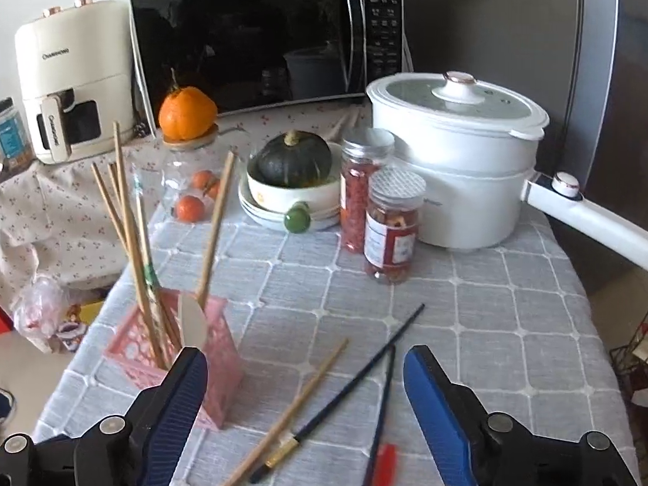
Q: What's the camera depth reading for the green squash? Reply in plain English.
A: 0.448 m from the camera.
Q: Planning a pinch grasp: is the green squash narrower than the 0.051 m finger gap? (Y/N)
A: N
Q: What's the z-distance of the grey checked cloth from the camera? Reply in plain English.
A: The camera is 0.343 m from the grey checked cloth.
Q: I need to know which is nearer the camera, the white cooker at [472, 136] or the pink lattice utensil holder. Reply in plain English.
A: The pink lattice utensil holder is closest.
